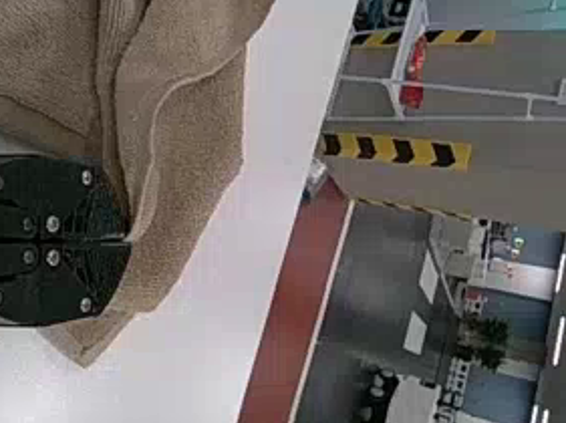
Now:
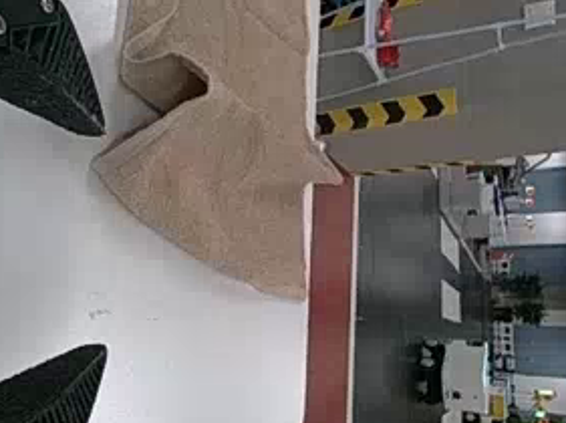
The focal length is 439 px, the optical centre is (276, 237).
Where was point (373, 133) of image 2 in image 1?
[378, 167]
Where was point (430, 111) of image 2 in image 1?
[439, 161]
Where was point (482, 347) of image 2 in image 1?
[434, 389]
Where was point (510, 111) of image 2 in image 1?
[520, 182]
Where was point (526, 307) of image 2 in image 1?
[488, 351]
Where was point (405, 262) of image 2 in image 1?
[381, 291]
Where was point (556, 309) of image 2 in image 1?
[515, 359]
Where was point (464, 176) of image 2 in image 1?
[458, 220]
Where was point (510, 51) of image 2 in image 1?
[536, 124]
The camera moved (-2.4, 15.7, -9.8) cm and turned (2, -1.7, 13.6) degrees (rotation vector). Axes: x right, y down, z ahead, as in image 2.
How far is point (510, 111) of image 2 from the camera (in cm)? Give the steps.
Same point in image 1: (520, 182)
Lens distortion: small
Corrected for the turn = (520, 182) rotated by (-2, 1.7, -13.6) degrees = (517, 139)
Parallax in y = 139 − 111 = 28 px
Pixels from centre = 139 − 237 = -98 px
Depth = (focal length × move down − pixels from centre × move ahead) / parallax = (439 × 15.7 − (-98) × (-9.8)) / 28 = (6892.3 − 960.4) / 28 = 5931.9 / 28 = 211.9 cm
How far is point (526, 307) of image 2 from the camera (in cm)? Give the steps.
Same point in image 1: (488, 351)
Lens distortion: small
Corrected for the turn = (488, 351) rotated by (-2, 1.7, -13.6) degrees = (529, 313)
Parallax in y = 313 − 307 = 6 px, too small to triangulate
Estimated depth ≈ 1282.1 cm
